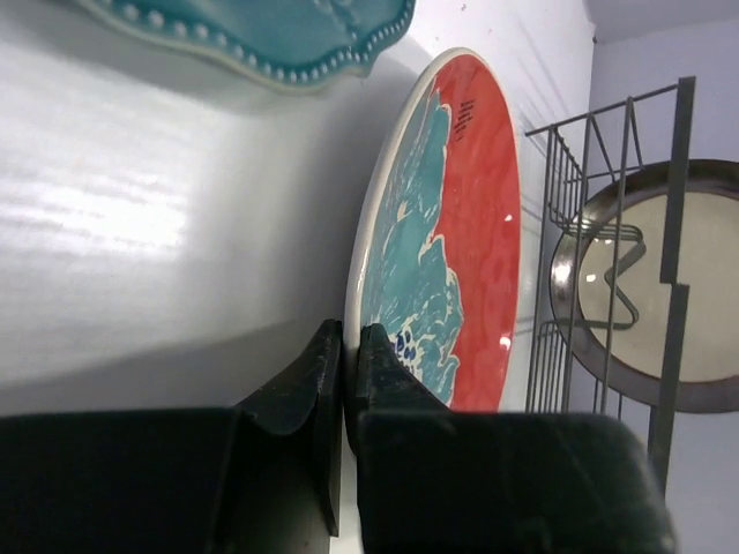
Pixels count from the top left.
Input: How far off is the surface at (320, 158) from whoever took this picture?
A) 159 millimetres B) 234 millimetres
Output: A
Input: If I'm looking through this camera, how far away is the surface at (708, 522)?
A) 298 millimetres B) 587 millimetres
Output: B
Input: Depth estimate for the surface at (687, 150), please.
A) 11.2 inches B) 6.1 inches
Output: A
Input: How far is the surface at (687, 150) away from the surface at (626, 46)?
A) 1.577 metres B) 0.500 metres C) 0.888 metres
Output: B
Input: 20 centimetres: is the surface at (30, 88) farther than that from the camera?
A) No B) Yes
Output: A
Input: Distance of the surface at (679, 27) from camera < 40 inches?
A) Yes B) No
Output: A
